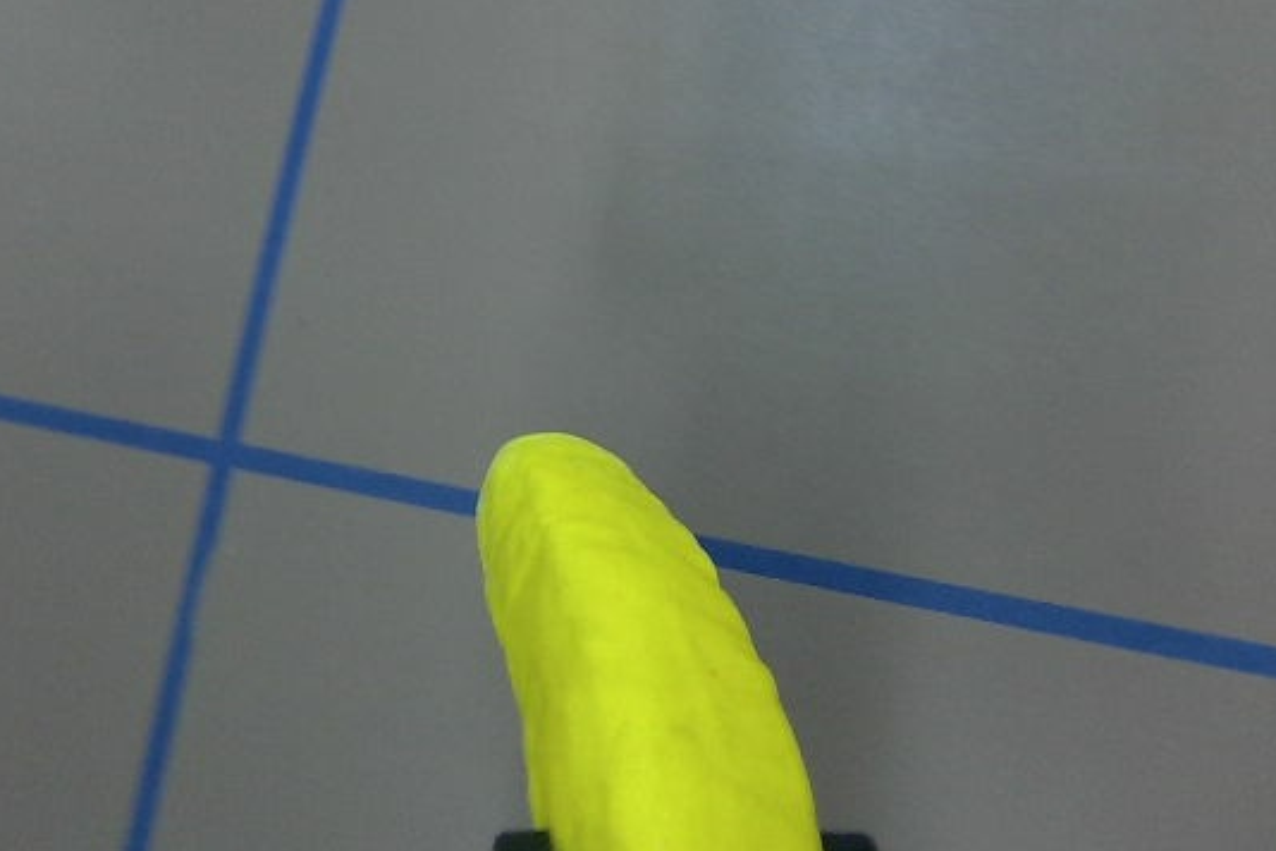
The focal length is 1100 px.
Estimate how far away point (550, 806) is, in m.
0.15
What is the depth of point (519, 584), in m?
0.19
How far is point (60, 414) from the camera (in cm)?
46.9
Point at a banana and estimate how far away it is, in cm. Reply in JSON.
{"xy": [665, 763], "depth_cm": 14.0}
